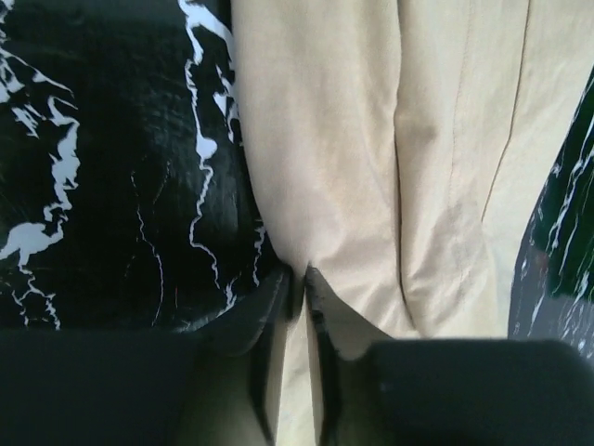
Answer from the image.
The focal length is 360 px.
Operator: Please find the distance between the tan cloth near (x=405, y=124) and the gripper's fingertips. (Unit: meters)
Robot: 0.084 metres
